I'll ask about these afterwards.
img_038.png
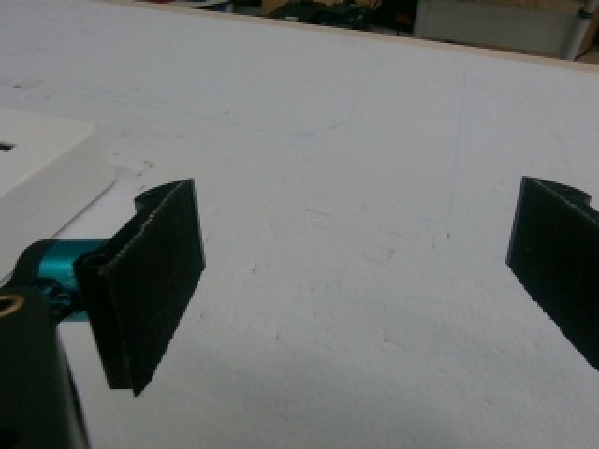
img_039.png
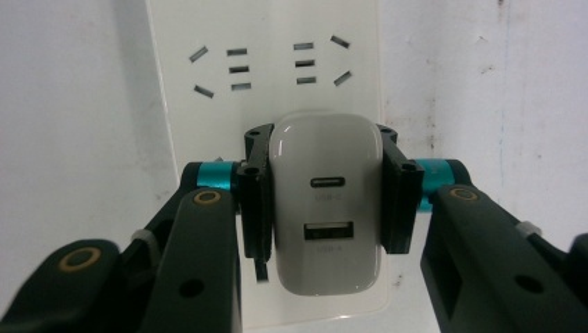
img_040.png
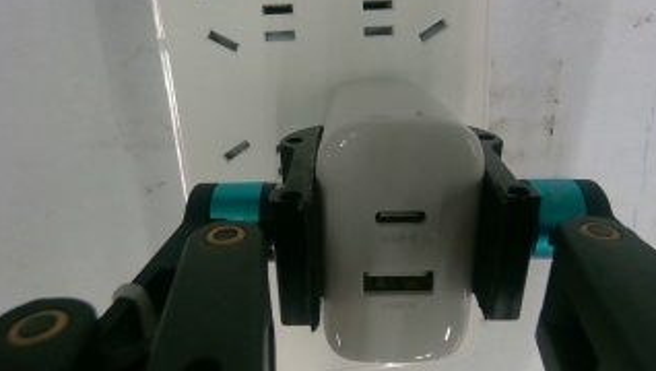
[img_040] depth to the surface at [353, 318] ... 88 mm.
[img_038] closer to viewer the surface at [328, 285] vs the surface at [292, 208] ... The surface at [328, 285].
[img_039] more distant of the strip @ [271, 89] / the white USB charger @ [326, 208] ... The strip.
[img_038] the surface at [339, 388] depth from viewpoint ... 130 mm.
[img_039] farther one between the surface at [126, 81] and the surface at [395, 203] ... The surface at [126, 81].
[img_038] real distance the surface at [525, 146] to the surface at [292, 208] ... 154 mm.
